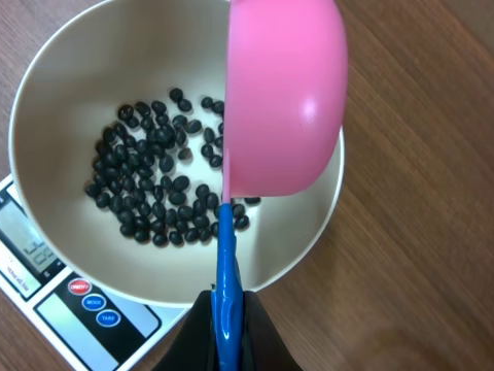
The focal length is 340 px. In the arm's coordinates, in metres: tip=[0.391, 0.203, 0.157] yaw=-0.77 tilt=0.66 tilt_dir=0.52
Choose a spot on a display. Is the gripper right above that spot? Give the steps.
Display: pixel (9, 220)
Going straight down, the gripper lands at: (194, 281)
Gap right in the image ≈ -0.120 m
Gap up in the image ≈ 0.036 m
Image right, in the arm's axes = (cos(yaw), sin(yaw)) = (cos(-0.77), sin(-0.77)) = (0.718, -0.696)
Image up, in the arm's axes = (-sin(yaw), cos(yaw)) = (0.696, 0.718)
Move = gap right × image right + gap up × image up = -0.120 × (0.718, -0.696) + 0.036 × (0.696, 0.718) = (-0.061, 0.109) m
Goal = tip + move = (0.391, 0.203) + (-0.061, 0.109) = (0.330, 0.312) m
Distance to move = √((-0.061)² + 0.109²) = 0.125 m
Lined up (within 0.02 m)? 0.125 ≥ 0.02, so no
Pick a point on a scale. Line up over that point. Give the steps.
Scale: pixel (103, 329)
Going straight down, the gripper lands at: (194, 281)
Gap right in the image ≈ -0.054 m
Gap up in the image ≈ -0.035 m
Image right, in the arm's axes = (cos(yaw), sin(yaw)) = (cos(-0.77), sin(-0.77)) = (0.718, -0.696)
Image up, in the arm's axes = (-sin(yaw), cos(yaw)) = (0.696, 0.718)
Move = gap right × image right + gap up × image up = -0.054 × (0.718, -0.696) + (-0.035) × (0.696, 0.718) = (-0.063, 0.012) m
Goal = tip + move = (0.391, 0.203) + (-0.063, 0.012) = (0.328, 0.215) m
Distance to move = √((-0.063)² + 0.012²) = 0.064 m
Lined up before moving (within 0.02 m)? 0.064 ≥ 0.02, so no
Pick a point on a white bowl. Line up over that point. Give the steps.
White bowl: pixel (140, 46)
Going straight down, the gripper lands at: (194, 281)
Gap right in the image ≈ -0.037 m
Gap up in the image ≈ 0.138 m
Image right, in the arm's axes = (cos(yaw), sin(yaw)) = (cos(-0.77), sin(-0.77)) = (0.718, -0.696)
Image up, in the arm's axes = (-sin(yaw), cos(yaw)) = (0.696, 0.718)
Move = gap right × image right + gap up × image up = -0.037 × (0.718, -0.696) + 0.138 × (0.696, 0.718) = (0.069, 0.125) m
Goal = tip + move = (0.391, 0.203) + (0.069, 0.125) = (0.460, 0.328) m
Distance to move = √(0.069² + 0.125²) = 0.143 m
Lined up before moving (within 0.02 m)? 0.143 ≥ 0.02, so no
